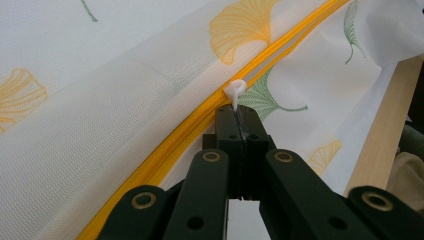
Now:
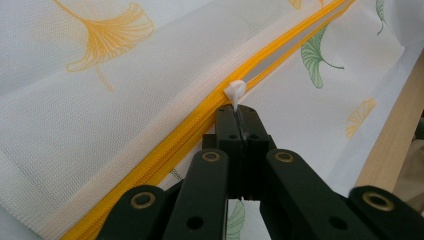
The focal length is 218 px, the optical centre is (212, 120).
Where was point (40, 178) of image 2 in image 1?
out of view
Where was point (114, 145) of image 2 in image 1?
out of view
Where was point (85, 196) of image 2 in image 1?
out of view
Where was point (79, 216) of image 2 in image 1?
out of view
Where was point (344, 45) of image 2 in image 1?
[309, 70]
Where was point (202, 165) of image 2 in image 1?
on the gripper
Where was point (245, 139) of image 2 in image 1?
on the gripper
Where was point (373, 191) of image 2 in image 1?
on the gripper
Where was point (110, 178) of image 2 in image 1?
out of view
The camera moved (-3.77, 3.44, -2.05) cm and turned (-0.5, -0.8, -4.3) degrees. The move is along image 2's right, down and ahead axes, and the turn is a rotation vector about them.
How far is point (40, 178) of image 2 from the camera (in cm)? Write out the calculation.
In image 1: out of view, so can't triangulate
Depth ≈ 8.3 cm
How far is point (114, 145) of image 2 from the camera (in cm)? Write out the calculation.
In image 1: out of view, so can't triangulate
Depth ≈ 9.6 cm
